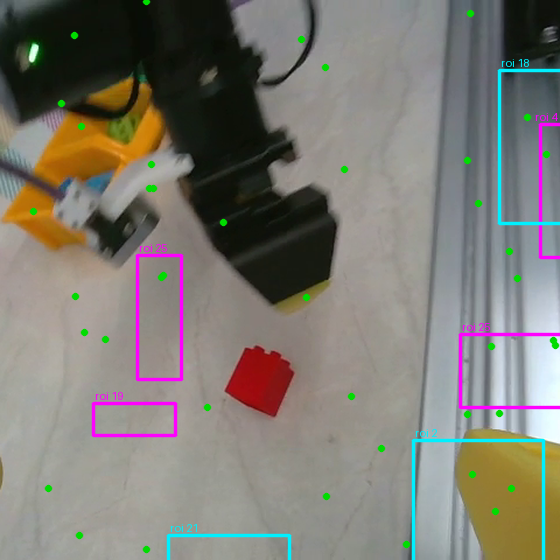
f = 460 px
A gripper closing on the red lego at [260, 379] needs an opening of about 4.2 centimetres.
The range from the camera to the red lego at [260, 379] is 33.8 centimetres.
